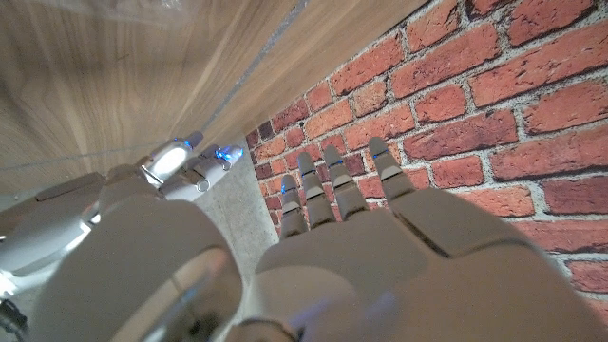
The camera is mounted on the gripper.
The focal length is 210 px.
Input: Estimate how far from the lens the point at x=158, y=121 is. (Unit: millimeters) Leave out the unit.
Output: 467
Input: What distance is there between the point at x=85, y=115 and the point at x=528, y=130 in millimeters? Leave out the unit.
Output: 735
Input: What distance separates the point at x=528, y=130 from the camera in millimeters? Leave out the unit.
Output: 357
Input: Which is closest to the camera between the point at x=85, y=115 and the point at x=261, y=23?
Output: point at x=261, y=23
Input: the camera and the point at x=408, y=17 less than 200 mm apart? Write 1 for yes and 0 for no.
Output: 0
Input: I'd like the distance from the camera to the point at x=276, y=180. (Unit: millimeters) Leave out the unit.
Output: 875
